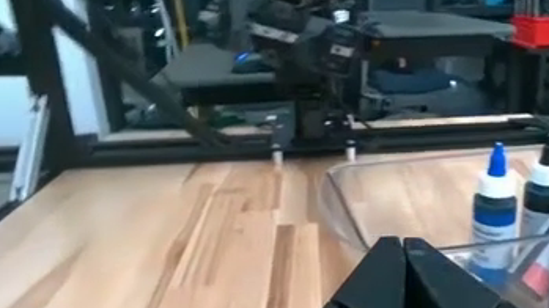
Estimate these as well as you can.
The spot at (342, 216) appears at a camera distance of 534 mm.
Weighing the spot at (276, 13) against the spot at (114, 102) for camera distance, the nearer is the spot at (276, 13).
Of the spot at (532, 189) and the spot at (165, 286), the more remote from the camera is the spot at (165, 286).
